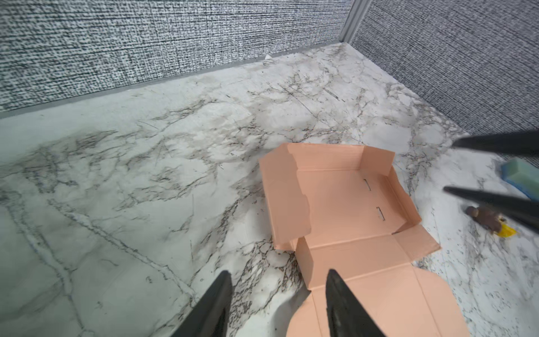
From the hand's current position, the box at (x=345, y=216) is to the right.
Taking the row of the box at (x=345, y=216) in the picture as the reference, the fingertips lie below it.
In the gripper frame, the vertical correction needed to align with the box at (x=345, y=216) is 2.9 inches down.
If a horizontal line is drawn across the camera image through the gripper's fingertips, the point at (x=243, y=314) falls below it.
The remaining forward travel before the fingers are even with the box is 5.3 inches.
